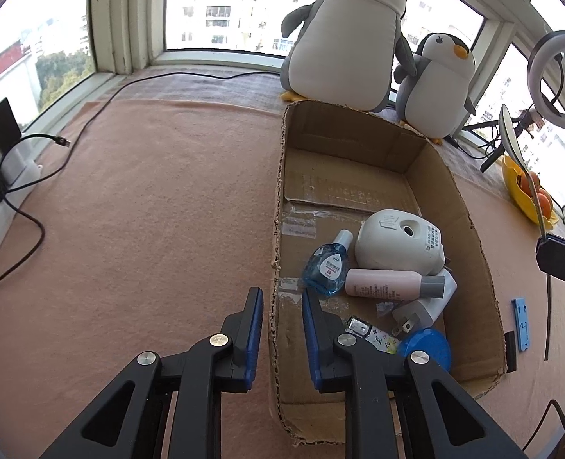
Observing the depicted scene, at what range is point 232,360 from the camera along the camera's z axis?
0.071m

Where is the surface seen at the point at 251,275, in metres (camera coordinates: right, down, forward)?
(-0.023, 0.034, 0.173)

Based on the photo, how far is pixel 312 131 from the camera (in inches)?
9.42

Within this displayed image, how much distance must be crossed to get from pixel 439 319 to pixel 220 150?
10.65 inches

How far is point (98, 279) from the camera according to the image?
14.5cm

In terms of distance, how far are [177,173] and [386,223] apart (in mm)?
192

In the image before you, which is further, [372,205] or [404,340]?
[372,205]

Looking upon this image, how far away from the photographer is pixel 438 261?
0.151 metres

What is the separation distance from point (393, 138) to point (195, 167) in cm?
21.4

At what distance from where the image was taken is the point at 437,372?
0.177ft

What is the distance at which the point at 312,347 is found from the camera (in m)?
0.080

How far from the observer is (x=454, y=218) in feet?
0.607

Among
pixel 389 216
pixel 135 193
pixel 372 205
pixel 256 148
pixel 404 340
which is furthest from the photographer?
pixel 256 148

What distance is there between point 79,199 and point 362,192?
29.1 cm

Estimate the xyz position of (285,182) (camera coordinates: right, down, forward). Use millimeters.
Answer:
(2, -44, 219)

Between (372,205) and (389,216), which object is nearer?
(389,216)

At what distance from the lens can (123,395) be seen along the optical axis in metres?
0.048

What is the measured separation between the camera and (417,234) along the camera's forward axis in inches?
6.14

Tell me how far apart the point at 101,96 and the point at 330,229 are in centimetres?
44.2

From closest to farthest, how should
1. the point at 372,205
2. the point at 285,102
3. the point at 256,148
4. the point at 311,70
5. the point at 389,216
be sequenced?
the point at 389,216 → the point at 372,205 → the point at 256,148 → the point at 311,70 → the point at 285,102

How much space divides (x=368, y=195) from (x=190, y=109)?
253 millimetres

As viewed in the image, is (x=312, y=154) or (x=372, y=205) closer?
(x=372, y=205)

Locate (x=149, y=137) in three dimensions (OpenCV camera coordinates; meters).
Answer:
(-0.157, -0.110, 0.239)
